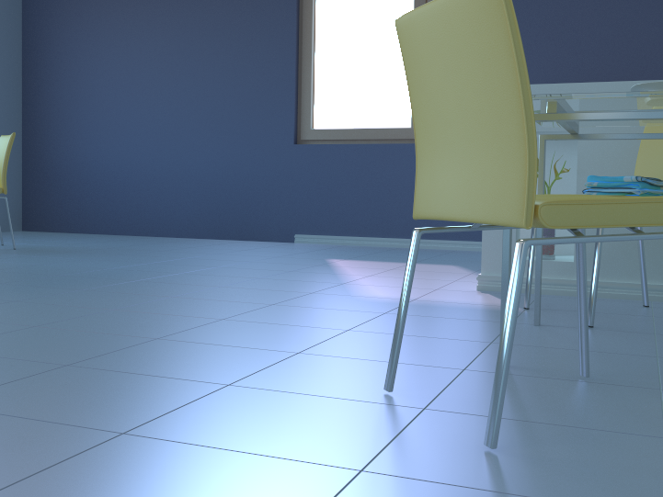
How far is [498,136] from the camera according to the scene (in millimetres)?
1260

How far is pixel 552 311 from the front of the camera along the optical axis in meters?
2.70

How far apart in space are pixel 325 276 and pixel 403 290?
2.11m

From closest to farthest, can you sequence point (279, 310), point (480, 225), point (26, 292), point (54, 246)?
1. point (480, 225)
2. point (279, 310)
3. point (26, 292)
4. point (54, 246)

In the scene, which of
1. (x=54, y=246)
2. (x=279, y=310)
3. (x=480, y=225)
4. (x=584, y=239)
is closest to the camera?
(x=584, y=239)

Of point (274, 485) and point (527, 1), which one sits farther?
point (527, 1)

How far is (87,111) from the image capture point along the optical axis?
6.47 m

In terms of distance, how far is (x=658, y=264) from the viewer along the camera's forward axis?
3.02m

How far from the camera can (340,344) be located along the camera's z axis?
80.0 inches

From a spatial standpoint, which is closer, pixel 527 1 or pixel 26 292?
pixel 26 292

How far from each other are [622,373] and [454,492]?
873mm

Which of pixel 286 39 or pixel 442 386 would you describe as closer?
pixel 442 386

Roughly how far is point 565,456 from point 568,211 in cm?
36

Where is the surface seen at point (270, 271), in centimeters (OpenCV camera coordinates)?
(-29, 11, 382)

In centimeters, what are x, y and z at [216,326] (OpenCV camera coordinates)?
(-32, 22, 226)

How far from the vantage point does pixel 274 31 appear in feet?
19.2

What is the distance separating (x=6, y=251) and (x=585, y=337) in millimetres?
3821

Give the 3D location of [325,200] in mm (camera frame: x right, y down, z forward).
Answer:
(-41, -341, 5802)

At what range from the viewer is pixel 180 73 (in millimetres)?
6149

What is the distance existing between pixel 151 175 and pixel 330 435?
5277mm

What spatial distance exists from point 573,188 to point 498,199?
2314mm

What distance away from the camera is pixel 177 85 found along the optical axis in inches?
243

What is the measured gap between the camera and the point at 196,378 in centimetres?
163
